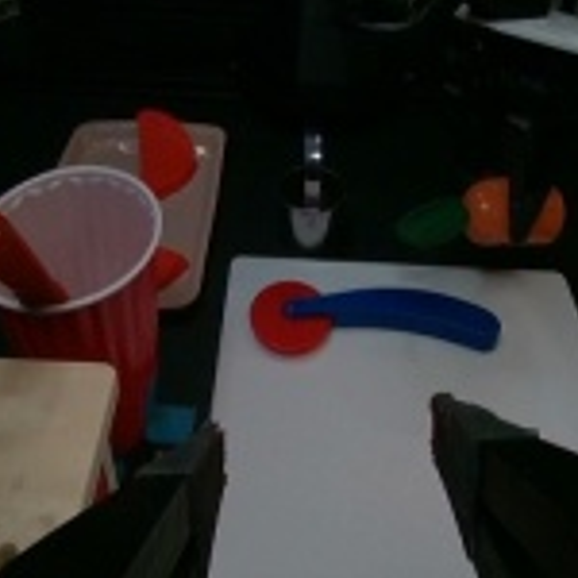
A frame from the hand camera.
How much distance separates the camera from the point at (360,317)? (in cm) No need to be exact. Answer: 41 centimeters
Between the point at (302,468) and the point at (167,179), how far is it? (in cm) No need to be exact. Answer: 24 centimeters
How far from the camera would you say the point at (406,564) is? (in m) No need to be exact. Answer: 0.31 meters
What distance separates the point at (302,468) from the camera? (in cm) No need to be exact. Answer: 34 centimeters
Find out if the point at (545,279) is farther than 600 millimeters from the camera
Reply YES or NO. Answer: NO
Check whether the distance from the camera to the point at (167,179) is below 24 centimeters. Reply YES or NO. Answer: NO
